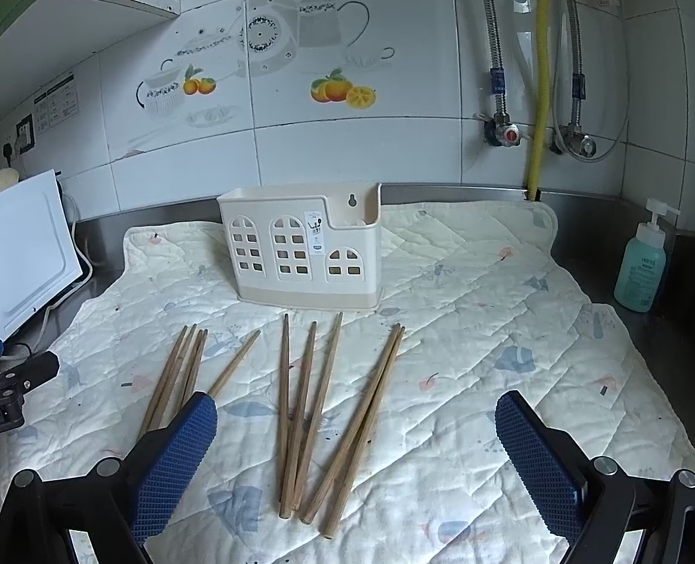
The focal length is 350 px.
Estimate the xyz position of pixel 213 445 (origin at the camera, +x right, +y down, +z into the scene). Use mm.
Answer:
(-110, 132, 244)

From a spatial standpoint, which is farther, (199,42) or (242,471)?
(199,42)

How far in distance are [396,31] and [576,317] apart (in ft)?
1.563

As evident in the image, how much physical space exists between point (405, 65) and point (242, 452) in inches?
21.19

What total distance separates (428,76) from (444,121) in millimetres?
77

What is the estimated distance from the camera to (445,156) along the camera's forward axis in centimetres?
51.0

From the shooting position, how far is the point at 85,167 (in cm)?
55.9

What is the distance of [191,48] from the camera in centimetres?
45.0

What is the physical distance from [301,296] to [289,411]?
17.1 centimetres

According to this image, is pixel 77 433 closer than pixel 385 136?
Yes

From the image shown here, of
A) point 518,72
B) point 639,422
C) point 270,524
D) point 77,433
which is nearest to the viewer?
point 270,524

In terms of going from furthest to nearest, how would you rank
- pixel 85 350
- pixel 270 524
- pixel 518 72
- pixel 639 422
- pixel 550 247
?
1. pixel 550 247
2. pixel 518 72
3. pixel 85 350
4. pixel 639 422
5. pixel 270 524

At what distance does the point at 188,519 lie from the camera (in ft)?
0.597

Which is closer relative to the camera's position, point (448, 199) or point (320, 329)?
point (320, 329)

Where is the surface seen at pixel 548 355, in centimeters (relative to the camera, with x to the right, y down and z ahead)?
(20.5, 7.3, 30.5)

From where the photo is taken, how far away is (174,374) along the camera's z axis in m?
0.324

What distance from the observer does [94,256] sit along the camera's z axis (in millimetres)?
639

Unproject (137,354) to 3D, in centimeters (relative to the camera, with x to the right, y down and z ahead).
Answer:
(-25.3, 8.4, 35.4)

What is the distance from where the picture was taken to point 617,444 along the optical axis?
19.5 centimetres

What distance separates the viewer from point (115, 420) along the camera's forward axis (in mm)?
262

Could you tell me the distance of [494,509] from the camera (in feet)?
0.583

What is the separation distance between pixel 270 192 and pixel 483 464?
392 millimetres

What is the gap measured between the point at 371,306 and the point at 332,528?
0.891 feet
